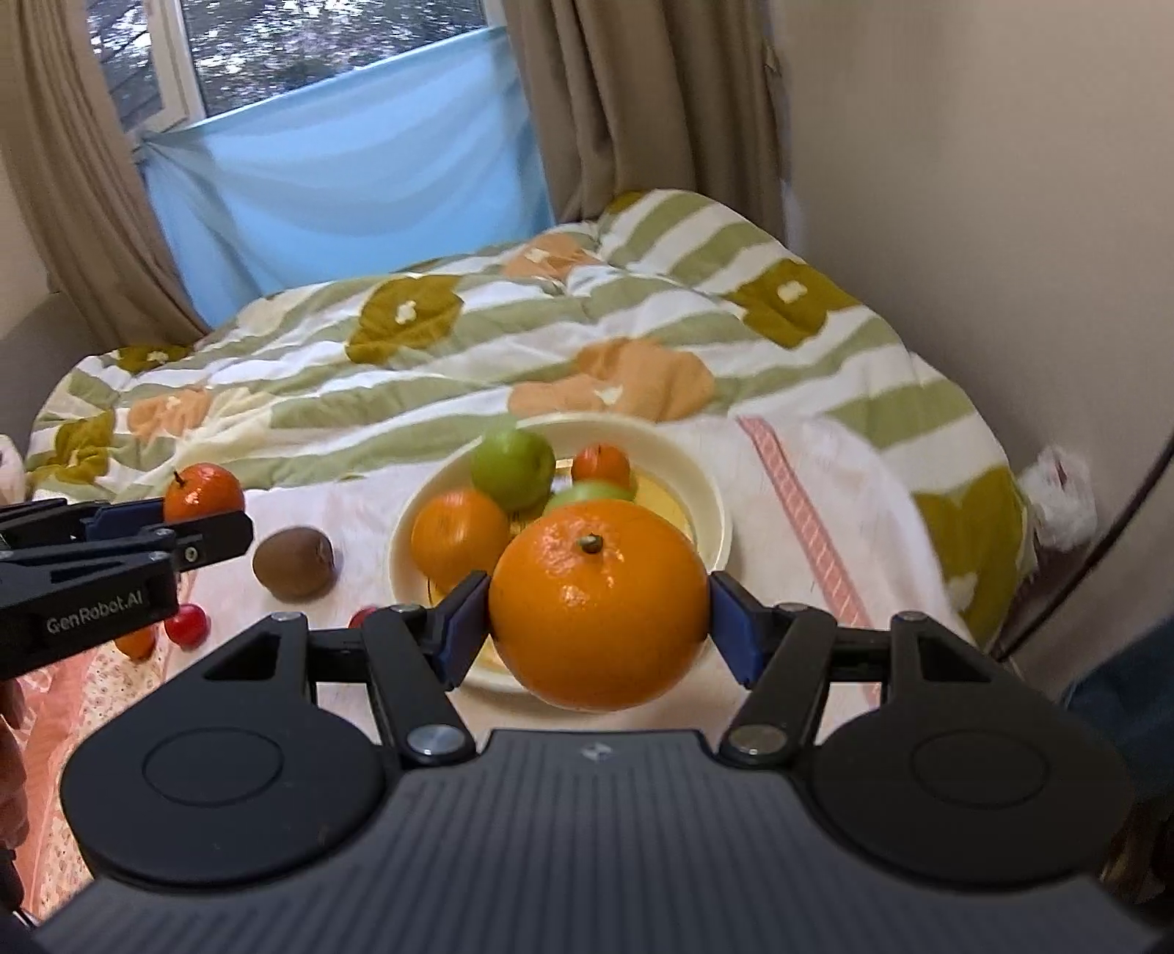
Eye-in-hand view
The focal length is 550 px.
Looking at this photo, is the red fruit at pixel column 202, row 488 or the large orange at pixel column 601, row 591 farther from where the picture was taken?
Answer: The red fruit.
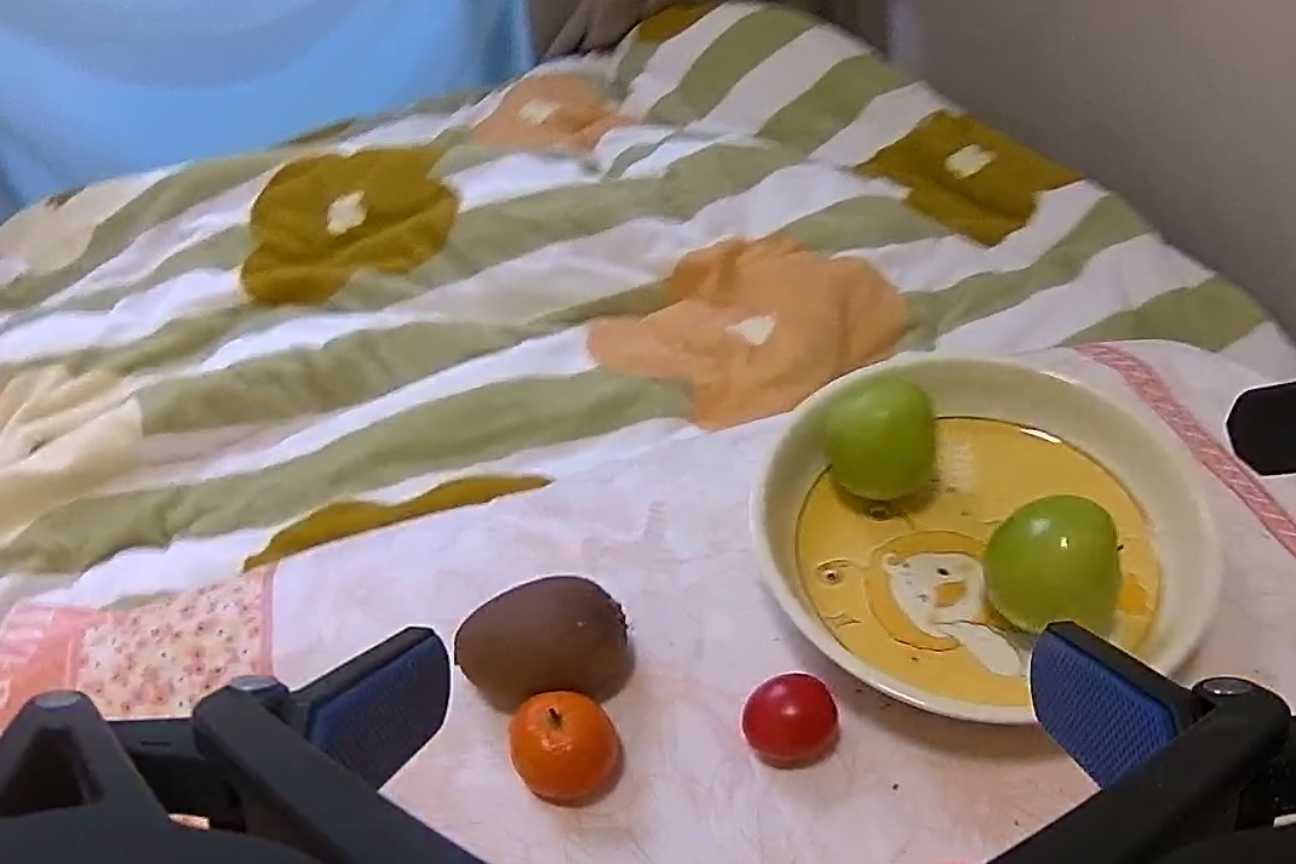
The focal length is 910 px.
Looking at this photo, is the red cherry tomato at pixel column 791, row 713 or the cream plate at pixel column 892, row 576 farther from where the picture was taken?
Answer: The cream plate.
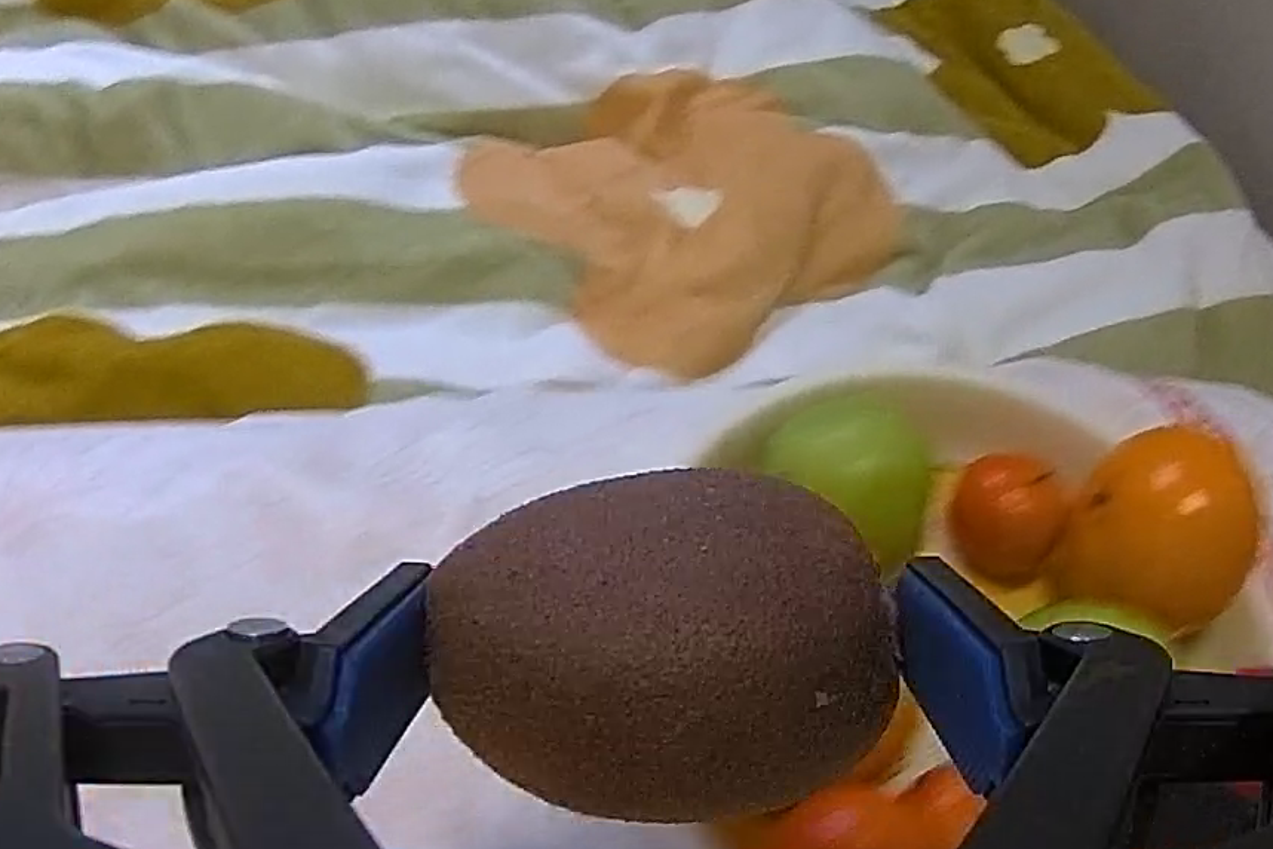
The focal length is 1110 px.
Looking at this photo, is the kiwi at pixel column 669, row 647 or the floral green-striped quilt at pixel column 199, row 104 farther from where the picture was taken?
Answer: The floral green-striped quilt.
